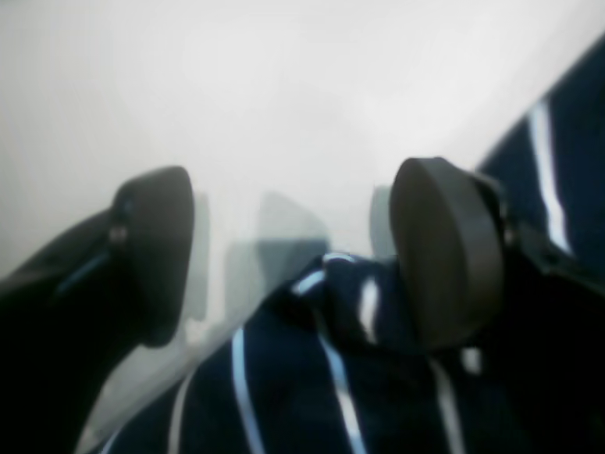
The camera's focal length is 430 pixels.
What's the camera's distance to the spot at pixel <425, 144>?
A: 8.2 inches
B: 5.0 inches
Answer: B
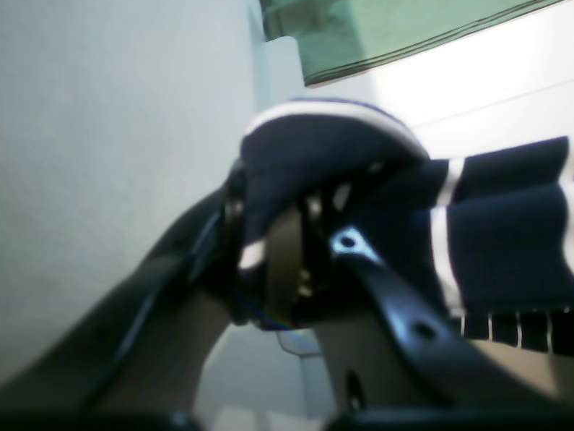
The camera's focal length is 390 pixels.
What's the camera's distance to the spot at pixel <32, 229>?
A: 10.0 inches
B: 2.9 inches
C: 5.4 inches
D: 1.6 inches
Answer: C
